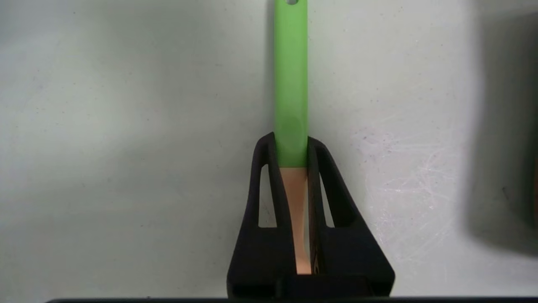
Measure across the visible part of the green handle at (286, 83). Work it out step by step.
True size: about 1.3 cm
Opposite edges: (275, 83), (307, 83)
Size in the image = 307 - 275 = 32 px
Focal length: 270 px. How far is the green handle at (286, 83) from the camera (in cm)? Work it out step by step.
Depth = focal length * true size / size in the image = 270 * 1.3 / 32 = 11.0 cm
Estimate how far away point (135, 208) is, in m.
0.135
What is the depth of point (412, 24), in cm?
11.6
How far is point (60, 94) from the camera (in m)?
0.130
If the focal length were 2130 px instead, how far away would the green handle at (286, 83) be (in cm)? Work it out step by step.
Depth = focal length * true size / size in the image = 2130 * 1.3 / 32 = 86.5 cm
